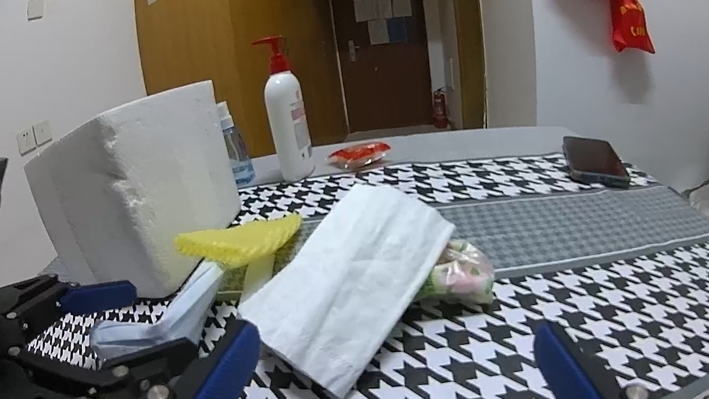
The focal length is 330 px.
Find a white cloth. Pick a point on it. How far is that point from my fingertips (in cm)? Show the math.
Where the fingertips would meet: pixel (398, 319), depth ≈ 12.9 cm
White cloth: pixel (325, 314), depth ≈ 15.1 cm
Ahead = object depth − fingertip depth = 15.1 − 12.9 = 2.2 cm
Right of the fingertips ≈ -3.5 cm
Down from the fingertips ≈ 0.5 cm
Total distance = √(ahead² + right² + down²) = √(2.2² + (-3.5)² + 0.5²) = 4.2 cm
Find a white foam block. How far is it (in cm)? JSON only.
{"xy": [140, 176], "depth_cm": 19.5}
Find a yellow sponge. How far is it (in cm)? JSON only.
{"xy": [238, 246], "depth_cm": 22.2}
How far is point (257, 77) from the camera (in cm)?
145.1
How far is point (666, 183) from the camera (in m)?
1.35
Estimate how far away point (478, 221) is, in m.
0.28
